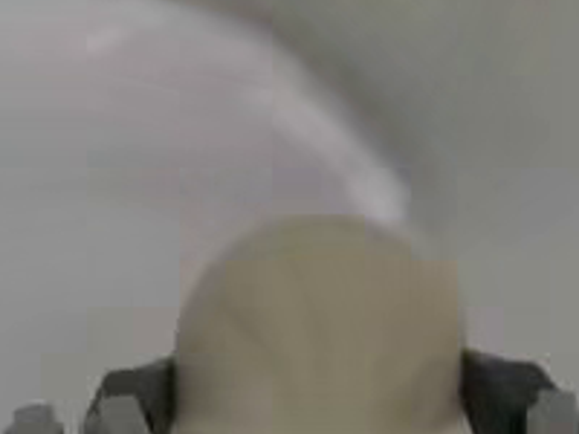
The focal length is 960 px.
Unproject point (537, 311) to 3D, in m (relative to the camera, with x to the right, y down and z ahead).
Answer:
(0.122, 0.046, 0.477)

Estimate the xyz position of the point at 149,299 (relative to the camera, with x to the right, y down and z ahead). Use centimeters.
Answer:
(-6.0, 3.4, 40.6)

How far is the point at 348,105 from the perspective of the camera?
441 millimetres

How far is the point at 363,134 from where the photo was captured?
415 millimetres

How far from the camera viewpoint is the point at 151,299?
406 mm

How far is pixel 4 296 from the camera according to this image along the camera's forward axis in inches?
15.18

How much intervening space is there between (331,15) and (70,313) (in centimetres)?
17.8

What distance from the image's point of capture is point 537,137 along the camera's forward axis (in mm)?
477

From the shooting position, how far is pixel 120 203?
15.75 inches

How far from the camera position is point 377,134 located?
44.7 centimetres

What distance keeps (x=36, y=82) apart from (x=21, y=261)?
0.239 feet

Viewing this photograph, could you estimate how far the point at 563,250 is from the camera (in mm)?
482
